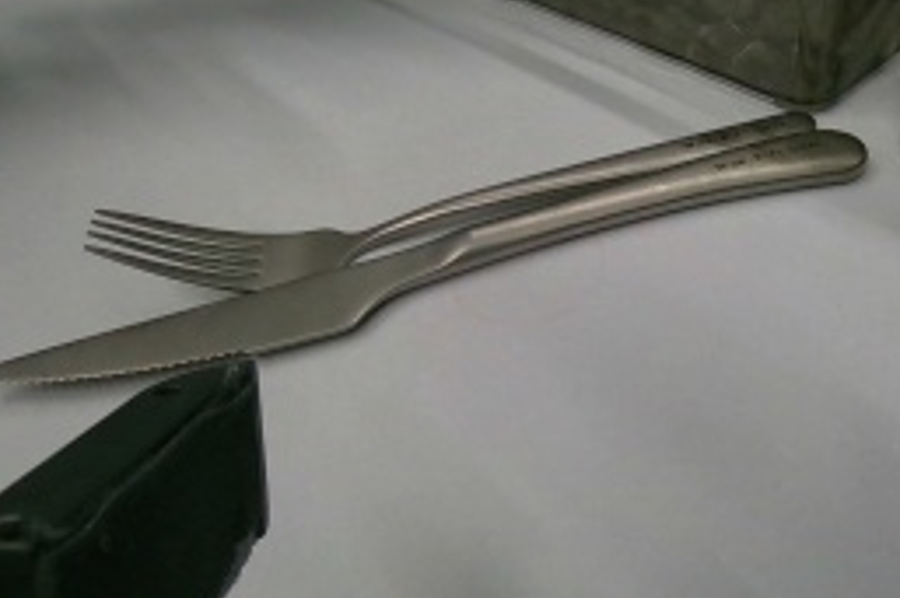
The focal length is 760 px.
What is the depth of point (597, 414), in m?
0.158
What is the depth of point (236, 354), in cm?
18.3
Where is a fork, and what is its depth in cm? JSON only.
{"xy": [229, 260], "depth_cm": 20.5}
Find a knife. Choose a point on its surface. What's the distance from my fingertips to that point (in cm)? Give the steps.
Where the fingertips would meet: at (601, 376), depth ≈ 11.2 cm
Knife: at (316, 305), depth ≈ 18.8 cm
Ahead = object depth − fingertip depth = 18.8 − 11.2 = 7.6 cm
Right of the fingertips ≈ -6.4 cm
Down from the fingertips ≈ -1.3 cm
Total distance = √(ahead² + right² + down²) = √(7.6² + (-6.4)² + (-1.3)²) = 10.0 cm
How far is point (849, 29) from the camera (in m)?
0.204
